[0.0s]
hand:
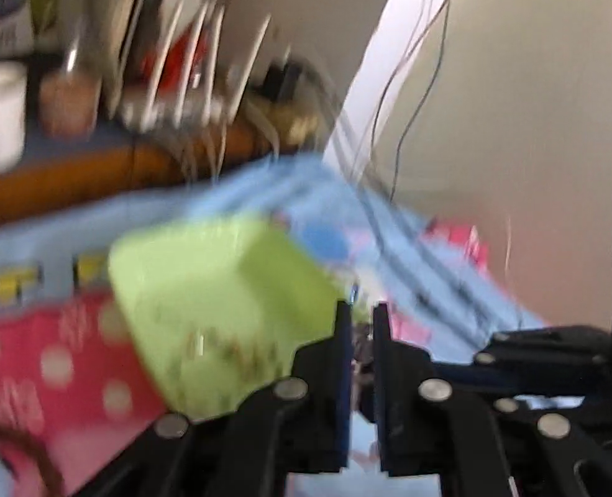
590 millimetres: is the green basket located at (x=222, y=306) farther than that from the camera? No
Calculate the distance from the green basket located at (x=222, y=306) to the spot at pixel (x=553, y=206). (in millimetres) Approx. 494 millimetres
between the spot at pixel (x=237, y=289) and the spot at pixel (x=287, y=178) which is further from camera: The spot at pixel (x=287, y=178)
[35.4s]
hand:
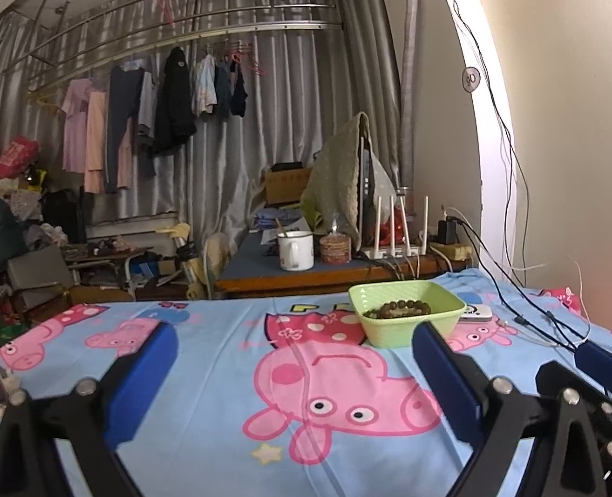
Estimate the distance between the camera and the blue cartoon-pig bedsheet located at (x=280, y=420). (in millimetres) Approx. 258 millimetres
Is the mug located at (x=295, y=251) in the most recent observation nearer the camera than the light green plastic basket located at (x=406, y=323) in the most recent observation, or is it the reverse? The light green plastic basket
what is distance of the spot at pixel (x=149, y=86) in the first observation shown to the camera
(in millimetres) Approx. 421 millimetres
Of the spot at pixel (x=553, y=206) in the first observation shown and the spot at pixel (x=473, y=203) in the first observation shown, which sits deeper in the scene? The spot at pixel (x=473, y=203) in the first observation shown
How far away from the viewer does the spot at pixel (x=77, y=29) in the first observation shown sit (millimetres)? Approx. 355 millimetres
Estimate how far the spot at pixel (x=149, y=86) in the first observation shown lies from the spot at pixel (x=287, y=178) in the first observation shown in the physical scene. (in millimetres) Approx. 242 millimetres
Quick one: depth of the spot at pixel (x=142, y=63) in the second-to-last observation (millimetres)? Approx. 451 millimetres
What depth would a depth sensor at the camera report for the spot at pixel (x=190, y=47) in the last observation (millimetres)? Approx. 1553 millimetres
